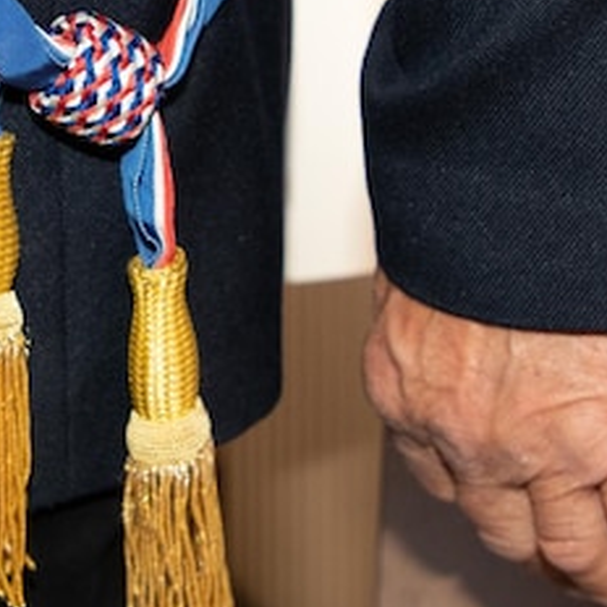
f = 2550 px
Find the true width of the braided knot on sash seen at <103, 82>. Around 4.2 centimeters.
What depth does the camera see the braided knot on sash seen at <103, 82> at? Around 78.8 centimeters.
